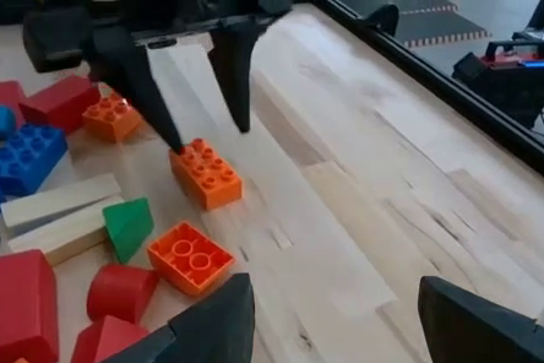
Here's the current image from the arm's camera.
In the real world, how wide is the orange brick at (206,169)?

4 centimetres

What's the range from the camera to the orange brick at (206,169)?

31 centimetres

